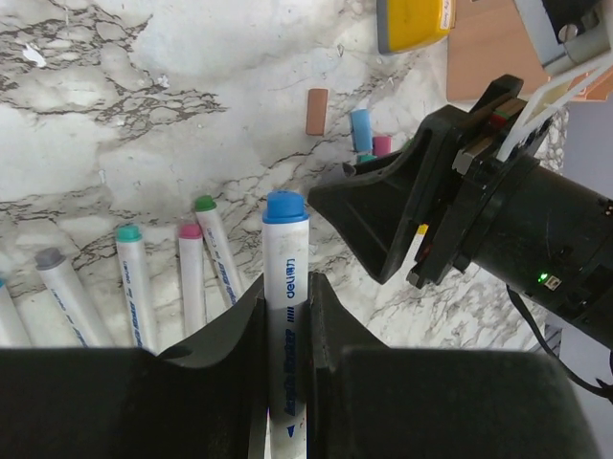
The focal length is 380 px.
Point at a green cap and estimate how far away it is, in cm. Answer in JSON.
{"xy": [128, 233], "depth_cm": 19.1}
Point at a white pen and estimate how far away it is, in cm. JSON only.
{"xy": [285, 219], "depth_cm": 10.3}
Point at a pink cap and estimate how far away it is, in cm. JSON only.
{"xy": [190, 229], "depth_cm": 21.3}
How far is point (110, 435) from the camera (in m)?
0.030
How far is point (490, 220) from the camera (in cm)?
16.9
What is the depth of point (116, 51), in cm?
18.2
